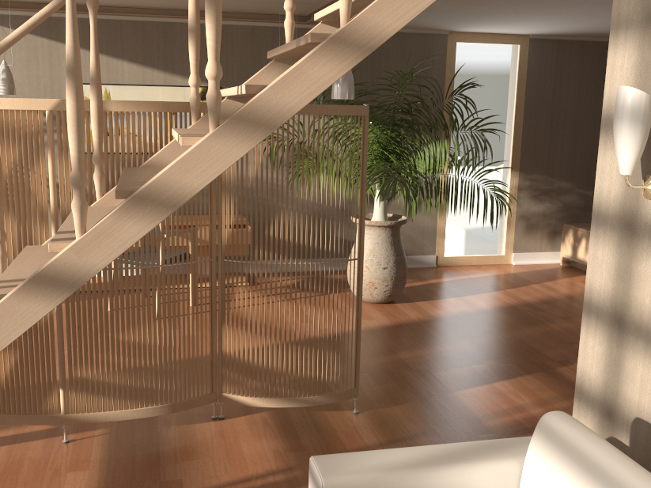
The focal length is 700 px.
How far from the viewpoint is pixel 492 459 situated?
2.16m

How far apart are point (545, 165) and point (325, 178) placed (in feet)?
8.35

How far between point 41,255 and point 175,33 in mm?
4102

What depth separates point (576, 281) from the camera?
698 cm

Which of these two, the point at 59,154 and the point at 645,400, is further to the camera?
the point at 59,154

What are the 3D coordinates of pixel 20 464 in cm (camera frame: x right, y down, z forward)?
(-139, 101, 317)

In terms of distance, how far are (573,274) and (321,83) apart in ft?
18.6

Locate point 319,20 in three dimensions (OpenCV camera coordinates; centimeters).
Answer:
(-2, -99, 309)

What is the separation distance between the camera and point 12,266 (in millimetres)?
2624

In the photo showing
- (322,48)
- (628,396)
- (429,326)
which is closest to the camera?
(322,48)

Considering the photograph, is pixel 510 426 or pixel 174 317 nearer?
pixel 174 317

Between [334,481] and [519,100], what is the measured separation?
609 cm

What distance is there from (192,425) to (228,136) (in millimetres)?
1938

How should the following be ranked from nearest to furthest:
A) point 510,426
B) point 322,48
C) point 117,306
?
point 322,48, point 117,306, point 510,426

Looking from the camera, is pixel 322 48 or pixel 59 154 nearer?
pixel 322 48

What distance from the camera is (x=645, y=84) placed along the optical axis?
7.54 feet

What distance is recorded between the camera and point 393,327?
5.34 meters

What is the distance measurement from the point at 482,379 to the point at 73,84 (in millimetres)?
3145

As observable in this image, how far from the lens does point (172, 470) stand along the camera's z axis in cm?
315

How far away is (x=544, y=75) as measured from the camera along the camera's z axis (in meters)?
7.36

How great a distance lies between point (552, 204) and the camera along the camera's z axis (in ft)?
25.2

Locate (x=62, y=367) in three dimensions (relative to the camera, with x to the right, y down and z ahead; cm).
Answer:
(-125, 59, 330)

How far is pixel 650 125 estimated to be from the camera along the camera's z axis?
7.17 ft
